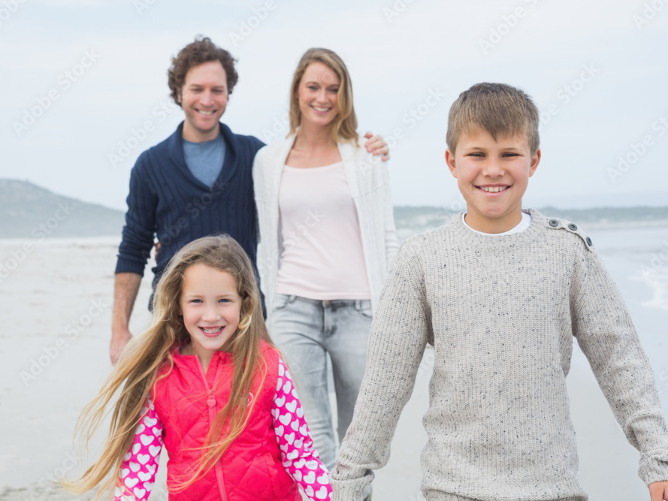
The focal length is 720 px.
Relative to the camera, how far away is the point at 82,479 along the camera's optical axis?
213cm

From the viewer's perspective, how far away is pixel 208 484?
2071mm

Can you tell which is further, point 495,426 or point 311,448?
point 311,448

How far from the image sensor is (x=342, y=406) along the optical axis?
3.05 metres

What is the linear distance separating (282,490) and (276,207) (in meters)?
1.25

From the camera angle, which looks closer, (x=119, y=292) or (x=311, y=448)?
(x=311, y=448)

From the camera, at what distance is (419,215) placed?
21.0m

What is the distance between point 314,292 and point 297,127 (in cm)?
78

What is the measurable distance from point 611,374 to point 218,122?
2043 mm

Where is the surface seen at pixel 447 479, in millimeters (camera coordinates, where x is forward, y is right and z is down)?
(1708, 268, 542)

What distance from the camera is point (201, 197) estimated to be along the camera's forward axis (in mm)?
2971

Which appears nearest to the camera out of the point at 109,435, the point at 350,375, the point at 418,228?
the point at 109,435

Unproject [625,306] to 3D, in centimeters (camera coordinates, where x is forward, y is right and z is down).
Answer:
(183, 74, 14)

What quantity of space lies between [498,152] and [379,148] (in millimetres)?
1374

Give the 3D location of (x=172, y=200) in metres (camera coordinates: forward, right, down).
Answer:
(2.97, -0.66, -0.21)

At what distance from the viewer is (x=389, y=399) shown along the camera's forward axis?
5.99 feet

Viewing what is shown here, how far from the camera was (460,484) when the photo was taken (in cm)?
168

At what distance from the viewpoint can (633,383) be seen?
1744mm

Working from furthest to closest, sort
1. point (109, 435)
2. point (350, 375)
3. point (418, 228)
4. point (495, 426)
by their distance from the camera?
point (418, 228), point (350, 375), point (109, 435), point (495, 426)

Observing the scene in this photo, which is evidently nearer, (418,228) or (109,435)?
(109,435)

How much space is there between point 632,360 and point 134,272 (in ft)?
6.96

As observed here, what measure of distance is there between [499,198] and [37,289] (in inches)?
371

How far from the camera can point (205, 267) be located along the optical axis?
223 cm
